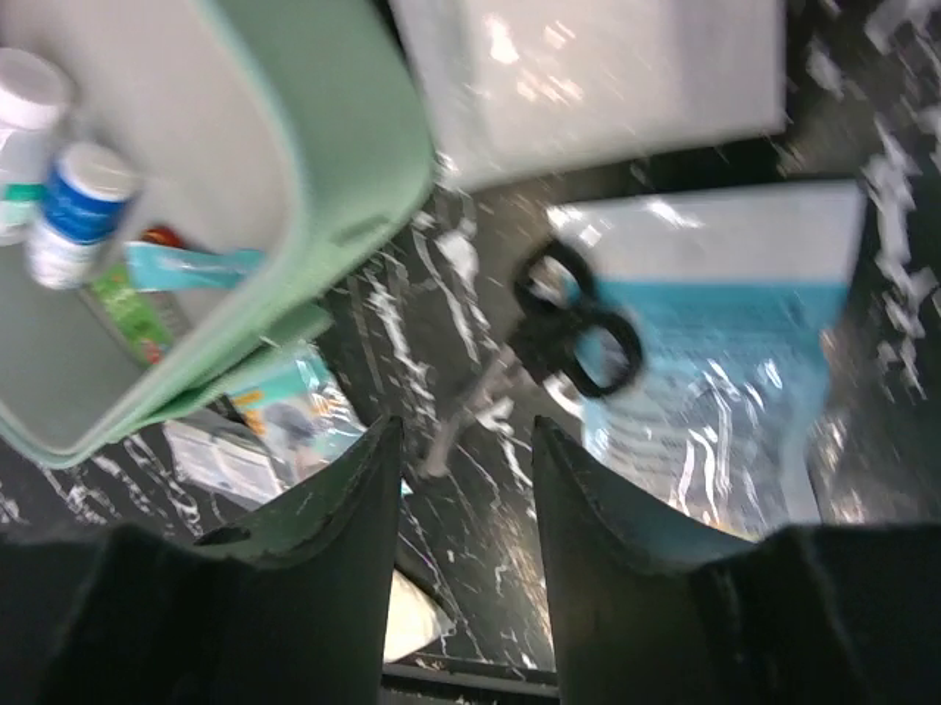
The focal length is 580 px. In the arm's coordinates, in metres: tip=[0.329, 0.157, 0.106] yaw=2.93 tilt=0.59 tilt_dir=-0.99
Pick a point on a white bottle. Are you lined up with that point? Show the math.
White bottle: at (34, 87)
Spot straight below the gripper: (568, 316)
Error right in the image: about -0.226 m
Error up in the image: about 0.079 m
Image right, in the arm's axes = (cos(yaw), sin(yaw)) = (cos(2.93), sin(2.93)) = (-0.978, 0.210)
Image up, in the arm's axes = (-sin(yaw), cos(yaw)) = (-0.210, -0.978)
Move = error right * image right + error up * image up = -0.226 * (-0.978, 0.210) + 0.079 * (-0.210, -0.978) = (0.204, -0.125) m
Goal = tip + move = (0.329, 0.157) + (0.204, -0.125) = (0.533, 0.032) m
Length of the move = sqrt(0.204^2 + (-0.125)^2) = 0.239 m
Lined up (within 0.02 m)? 0.239 >= 0.02, so no
